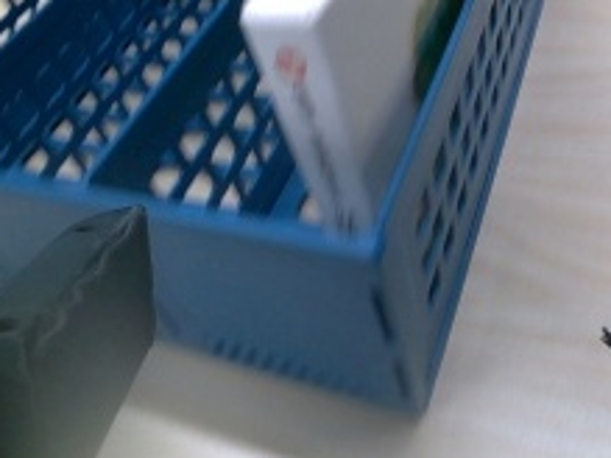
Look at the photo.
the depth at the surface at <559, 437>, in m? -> Approx. 0.174 meters.
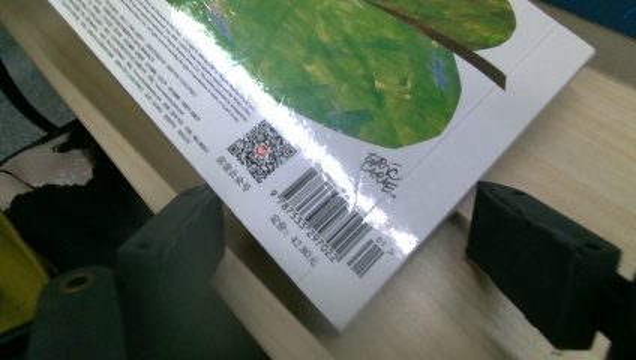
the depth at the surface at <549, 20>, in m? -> Approx. 0.112 meters.
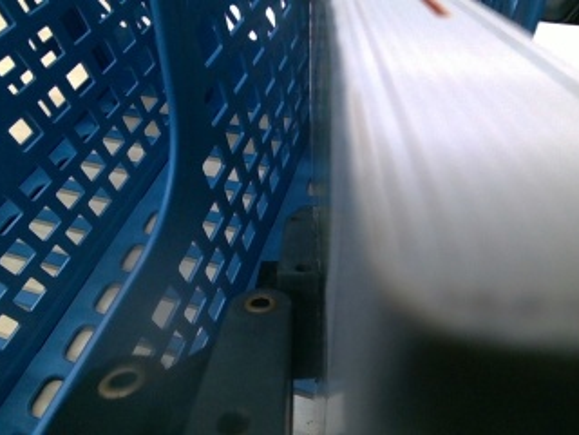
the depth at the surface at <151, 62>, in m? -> Approx. 0.234 meters.
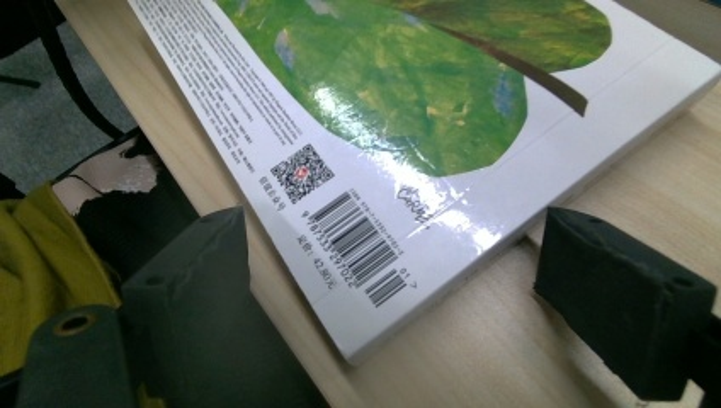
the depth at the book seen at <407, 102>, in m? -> Approx. 0.118 meters.
